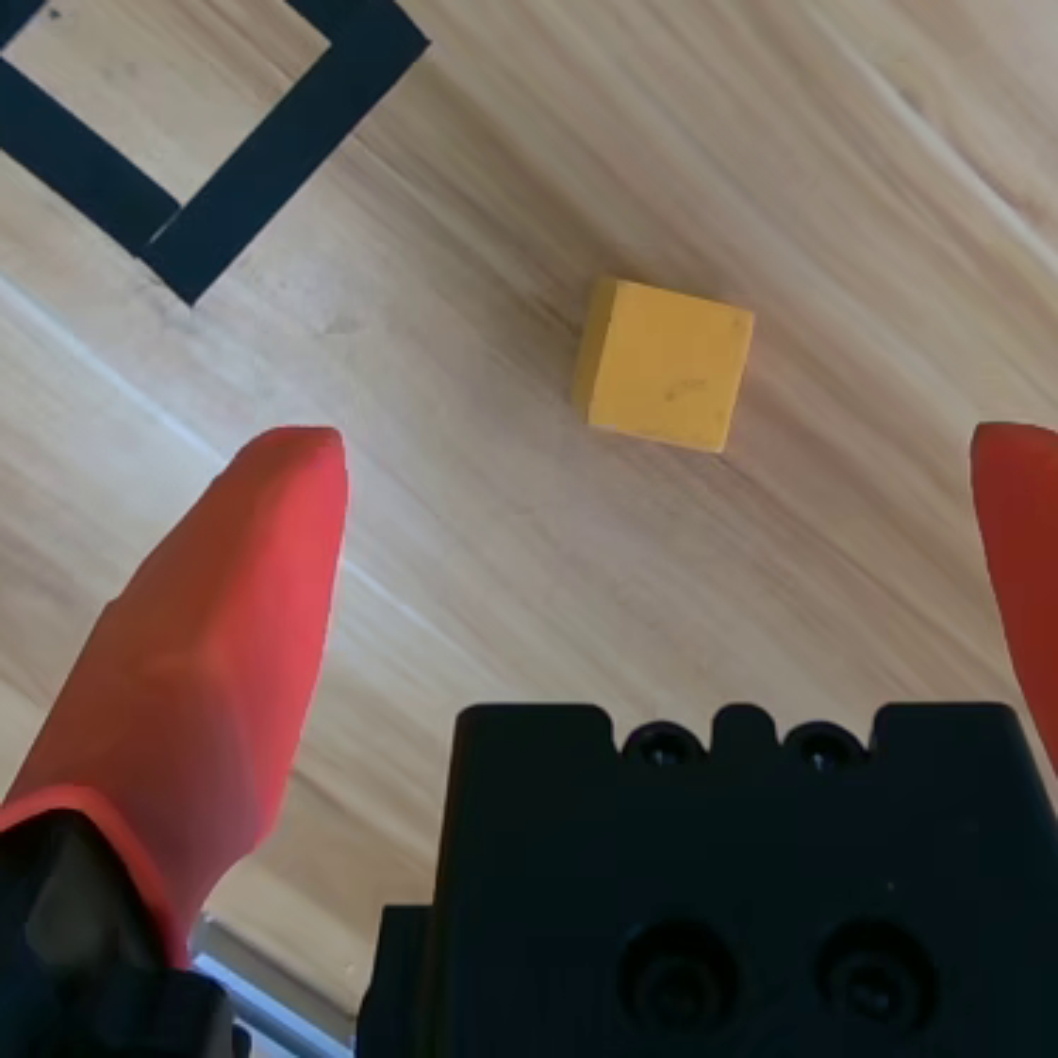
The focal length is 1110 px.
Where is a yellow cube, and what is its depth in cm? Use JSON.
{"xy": [663, 352], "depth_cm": 30.1}
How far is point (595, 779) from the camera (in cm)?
7.6
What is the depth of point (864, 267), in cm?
34.7
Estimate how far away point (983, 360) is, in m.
0.358
